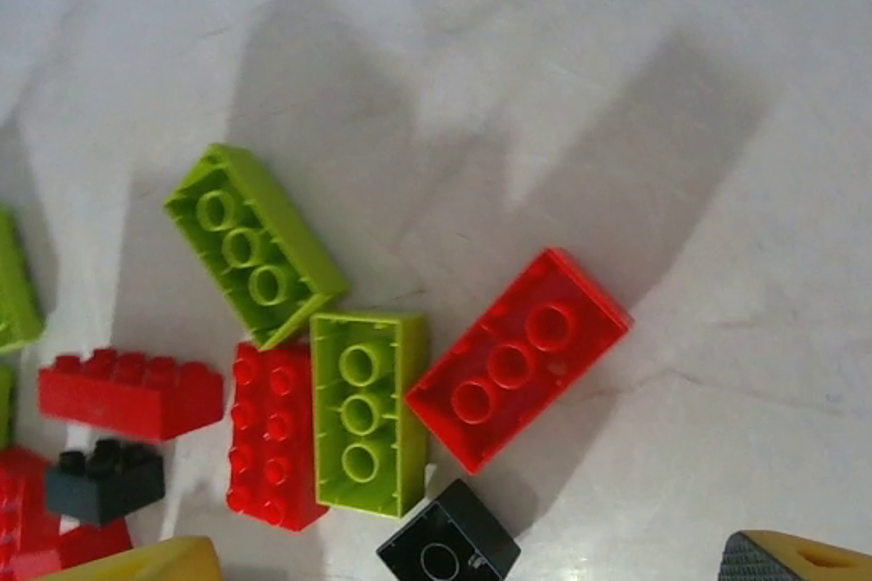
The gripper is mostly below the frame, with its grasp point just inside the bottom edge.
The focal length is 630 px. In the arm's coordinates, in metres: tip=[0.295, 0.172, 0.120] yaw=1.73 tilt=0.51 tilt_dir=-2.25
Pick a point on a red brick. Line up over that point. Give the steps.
Red brick: pixel (515, 358)
Going straight down, the gripper lands at: (594, 416)
Error right in the image ≈ -0.019 m
Error up in the image ≈ 0.020 m
Image right, in the arm's axes = (cos(yaw), sin(yaw)) = (cos(1.73), sin(1.73)) = (-0.159, 0.987)
Image up, in the arm's axes = (-sin(yaw), cos(yaw)) = (-0.987, -0.159)
Move = error right × image right + error up × image up = -0.019 × (-0.159, 0.987) + 0.020 × (-0.987, -0.159) = (-0.017, -0.022) m
New position = tip + move = (0.295, 0.172) + (-0.017, -0.022) = (0.278, 0.150) m
Length of the move = √((-0.017)² + (-0.022)²) = 0.028 m
Lined up to begin with (within 0.02 m)? 0.028 ≥ 0.02, so no
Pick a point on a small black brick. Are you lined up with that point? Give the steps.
Small black brick: pixel (448, 551)
Going straight down, the gripper lands at: (594, 416)
Error right in the image ≈ -0.041 m
Error up in the image ≈ -0.041 m
Image right, in the arm's axes = (cos(yaw), sin(yaw)) = (cos(1.73), sin(1.73)) = (-0.159, 0.987)
Image up, in the arm's axes = (-sin(yaw), cos(yaw)) = (-0.987, -0.159)
Move = error right × image right + error up × image up = -0.041 × (-0.159, 0.987) + (-0.041) × (-0.987, -0.159) = (0.047, -0.034) m
New position = tip + move = (0.295, 0.172) + (0.047, -0.034) = (0.342, 0.138) m
Length of the move = √(0.047² + (-0.034)²) = 0.058 m
Lined up (within 0.02 m)? 0.058 ≥ 0.02, so no
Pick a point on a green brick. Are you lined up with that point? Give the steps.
Green brick: pixel (369, 411)
Going straight down, the gripper lands at: (594, 416)
Error right in the image ≈ -0.071 m
Error up in the image ≈ 0.001 m
Image right, in the arm's axes = (cos(yaw), sin(yaw)) = (cos(1.73), sin(1.73)) = (-0.159, 0.987)
Image up, in the arm's axes = (-sin(yaw), cos(yaw)) = (-0.987, -0.159)
Move = error right × image right + error up × image up = -0.071 × (-0.159, 0.987) + 0.001 × (-0.987, -0.159) = (0.010, -0.070) m
New position = tip + move = (0.295, 0.172) + (0.010, -0.070) = (0.305, 0.102) m
Length of the move = √(0.010² + (-0.070)²) = 0.071 m
Lined up (within 0.02 m)? 0.071 ≥ 0.02, so no
